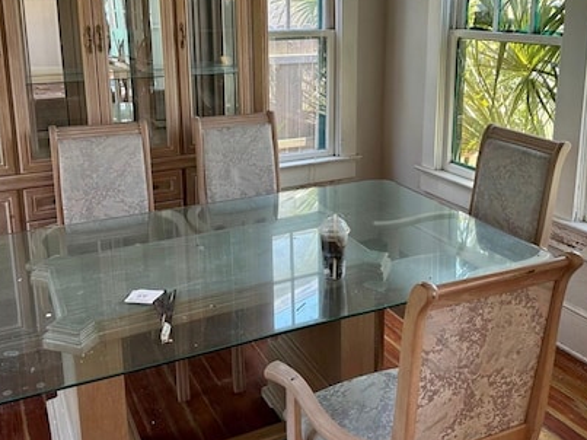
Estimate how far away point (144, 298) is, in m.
1.798
